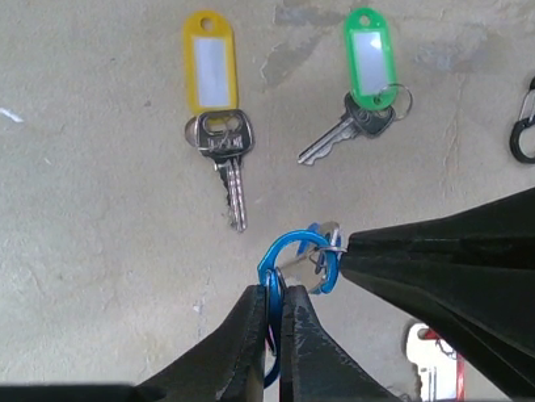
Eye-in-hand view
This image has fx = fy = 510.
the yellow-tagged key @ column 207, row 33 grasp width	2.1 cm
